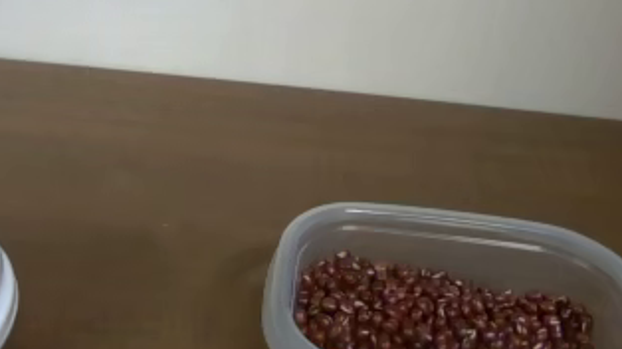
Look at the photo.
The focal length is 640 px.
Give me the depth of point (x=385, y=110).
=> 23.6 in
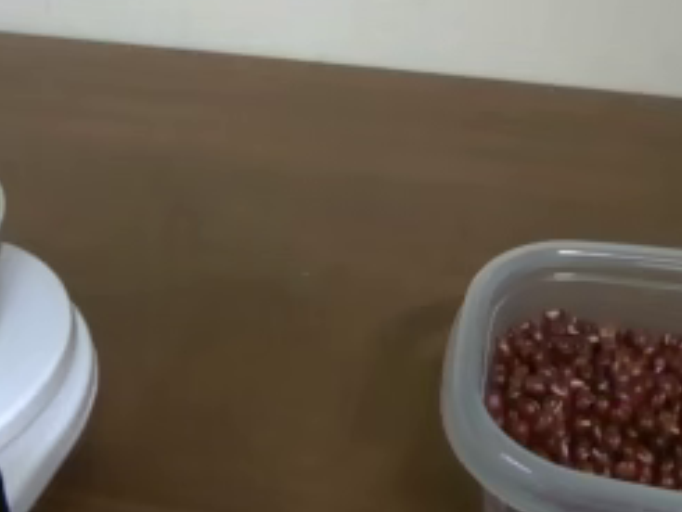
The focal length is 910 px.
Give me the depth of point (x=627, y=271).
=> 12.0 in
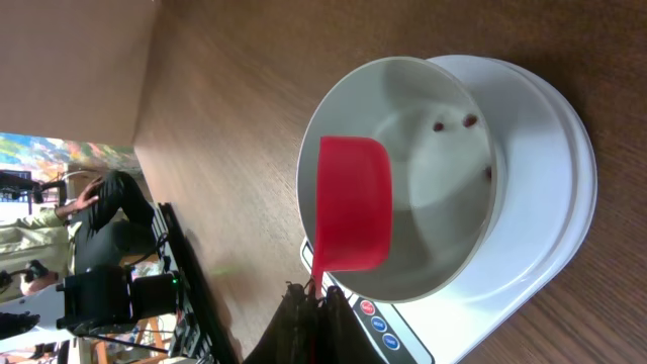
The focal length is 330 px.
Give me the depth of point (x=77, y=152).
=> 87.6 in
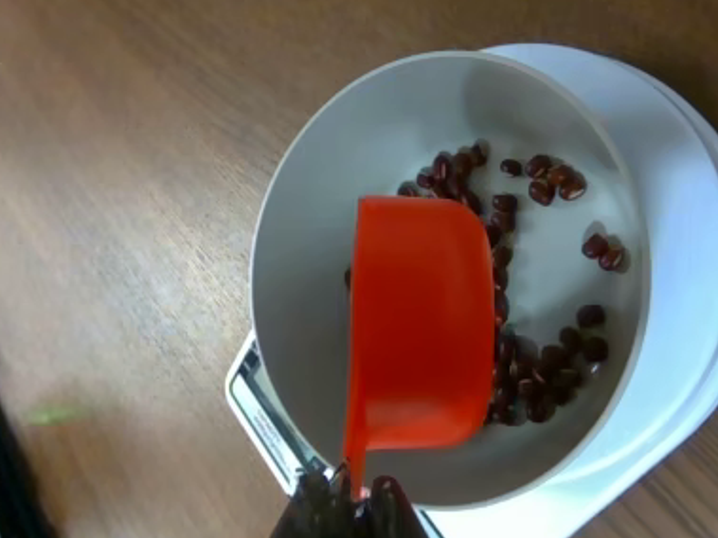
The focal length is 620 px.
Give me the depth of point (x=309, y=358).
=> 7.9 in
